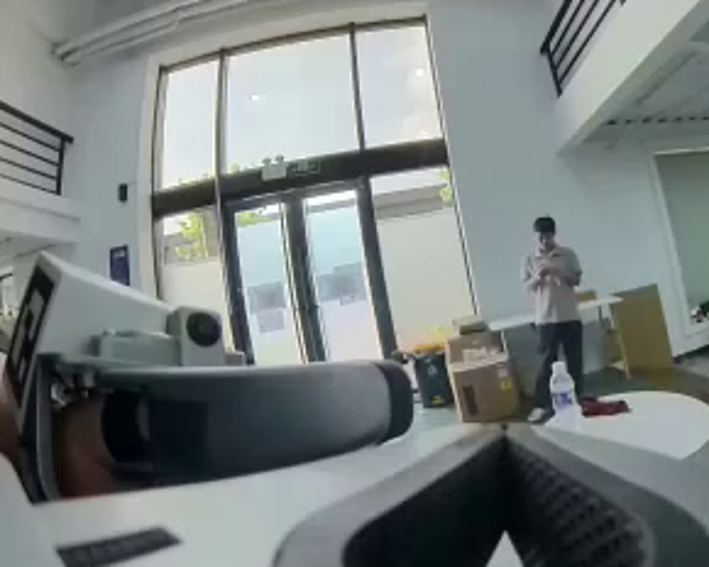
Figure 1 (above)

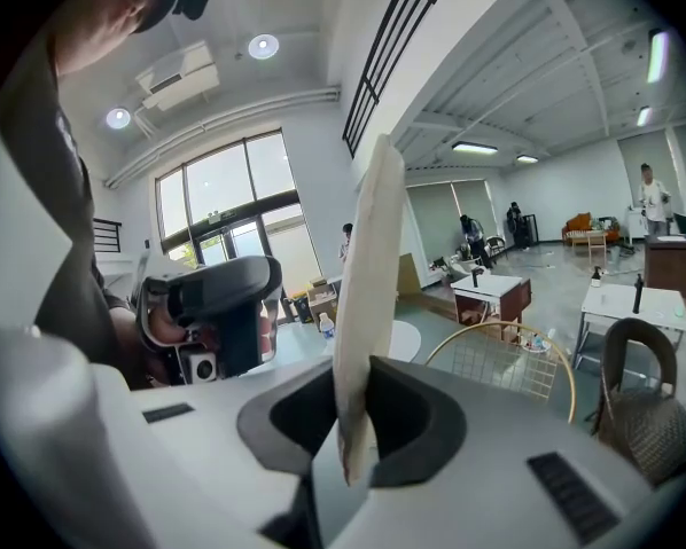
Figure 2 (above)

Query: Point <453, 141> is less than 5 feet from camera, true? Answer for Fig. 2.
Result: Nope
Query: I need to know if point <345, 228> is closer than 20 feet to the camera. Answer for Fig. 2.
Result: Yep
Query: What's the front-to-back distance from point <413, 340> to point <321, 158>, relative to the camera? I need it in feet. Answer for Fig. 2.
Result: Around 8 feet
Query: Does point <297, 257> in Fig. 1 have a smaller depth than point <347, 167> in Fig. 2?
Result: Nope
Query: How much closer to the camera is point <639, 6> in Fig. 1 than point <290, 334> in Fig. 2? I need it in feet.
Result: 6 feet
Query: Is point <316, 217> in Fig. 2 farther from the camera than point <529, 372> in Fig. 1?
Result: Yep
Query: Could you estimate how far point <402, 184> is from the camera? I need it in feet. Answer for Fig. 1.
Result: Around 13 feet
